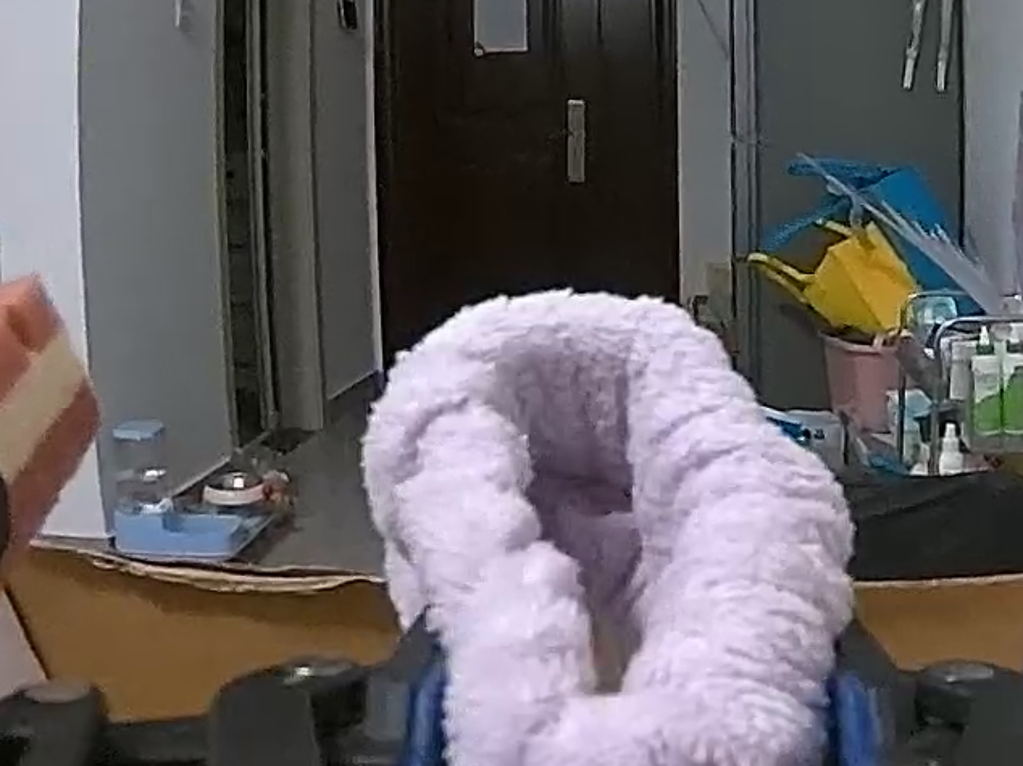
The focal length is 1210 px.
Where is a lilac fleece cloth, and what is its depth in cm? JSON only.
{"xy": [588, 702], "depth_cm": 10.2}
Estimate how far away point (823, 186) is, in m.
2.708
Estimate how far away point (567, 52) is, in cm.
459.2
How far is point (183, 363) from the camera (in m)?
3.045
